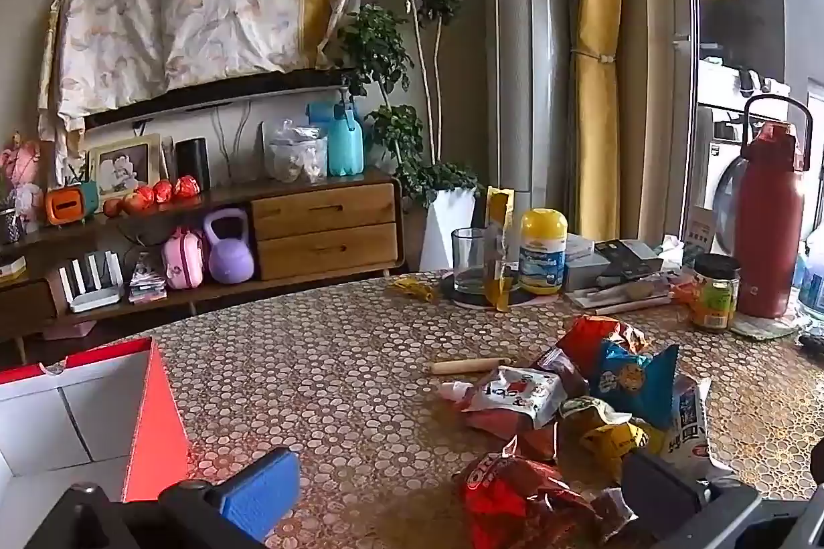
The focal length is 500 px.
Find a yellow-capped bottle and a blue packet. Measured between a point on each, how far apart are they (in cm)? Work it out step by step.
Yellow-capped bottle: pixel (541, 253), depth ≈ 63.8 cm
Blue packet: pixel (632, 379), depth ≈ 38.4 cm
Difference across the image ≈ 14.3 cm
Depth difference = 63.8 - 38.4 = 25.4 cm
Straight-line distance = √(difference across the image² + depth difference²) = √(14.3² + 25.4²) = 29.1 cm
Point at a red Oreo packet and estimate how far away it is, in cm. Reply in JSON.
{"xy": [513, 512], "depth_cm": 28.4}
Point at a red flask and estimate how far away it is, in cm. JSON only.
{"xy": [769, 221], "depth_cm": 55.6}
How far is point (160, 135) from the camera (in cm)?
158.2
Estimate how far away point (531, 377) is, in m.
0.426
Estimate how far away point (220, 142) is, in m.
1.700
